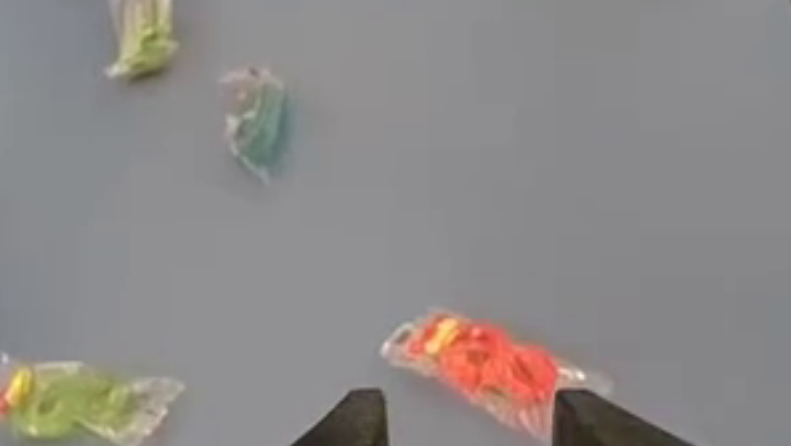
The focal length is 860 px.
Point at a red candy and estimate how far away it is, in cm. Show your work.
Pixel: (484, 370)
Endpoints: (473, 404), (511, 334)
Apparent size = sqrt((511 - 473)**2 + (404 - 334)**2) = 80 px
True size ~ 3.0 cm
Distance from the camera = focal length * true size / apparent size = 860 * 3.0 / 80 = 32.2 cm
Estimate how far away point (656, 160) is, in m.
0.37
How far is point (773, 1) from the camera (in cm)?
42.1
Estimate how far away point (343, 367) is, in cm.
33.0
